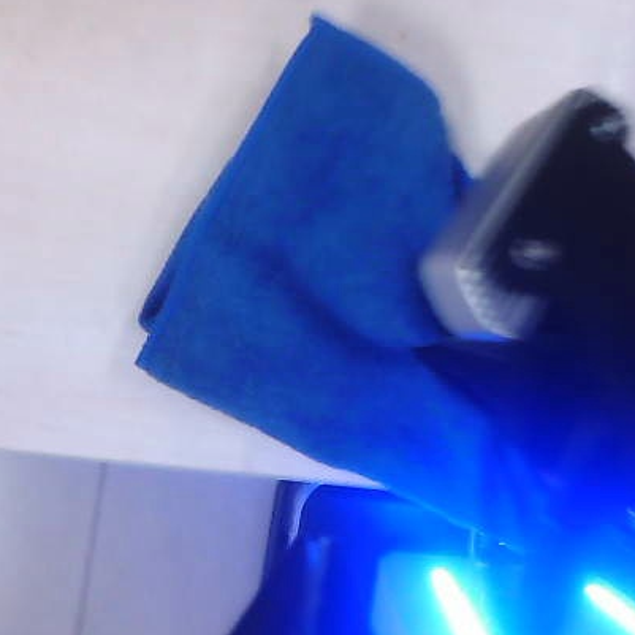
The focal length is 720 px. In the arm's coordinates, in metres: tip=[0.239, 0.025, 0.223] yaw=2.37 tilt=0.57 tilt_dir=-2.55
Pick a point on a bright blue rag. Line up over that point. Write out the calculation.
Bright blue rag: at (285, 317)
Going straight down, the gripper lands at: (295, 383)
Offset right in the picture ~ -0.005 m
Offset up in the picture ~ 0.026 m
Picture right, in the arm's axes = (cos(yaw), sin(yaw)) = (cos(2.37), sin(2.37)) = (-0.717, 0.697)
Picture up, in the arm's axes = (-sin(yaw), cos(yaw)) = (-0.697, -0.717)
Move = offset right * picture right + offset up * picture up = -0.005 * (-0.717, 0.697) + 0.026 * (-0.697, -0.717) = (-0.015, -0.022) m
Goal = tip + move = (0.239, 0.025) + (-0.015, -0.022) = (0.224, 0.003) m
Length of the move = sqrt((-0.015)**2 + (-0.022)**2) = 0.027 m
Lined up already (within 0.02 m)? 0.027 >= 0.02, so no
